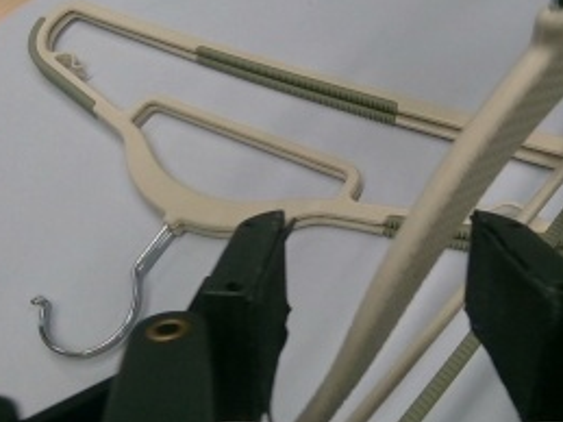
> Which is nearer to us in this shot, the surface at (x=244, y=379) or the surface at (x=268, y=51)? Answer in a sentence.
Out of the surface at (x=244, y=379) and the surface at (x=268, y=51), closest to the camera is the surface at (x=244, y=379).
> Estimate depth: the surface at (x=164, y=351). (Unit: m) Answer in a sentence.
The range from the camera to the surface at (x=164, y=351) is 0.068 m.
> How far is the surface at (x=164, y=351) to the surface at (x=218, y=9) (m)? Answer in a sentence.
The real-world distance between the surface at (x=164, y=351) and the surface at (x=218, y=9) is approximately 0.349 m.
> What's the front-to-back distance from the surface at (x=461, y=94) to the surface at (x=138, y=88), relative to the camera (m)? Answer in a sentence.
The additional distance from the camera to the surface at (x=138, y=88), beyond the surface at (x=461, y=94), is 0.047 m.
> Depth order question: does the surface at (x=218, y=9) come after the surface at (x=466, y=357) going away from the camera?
yep
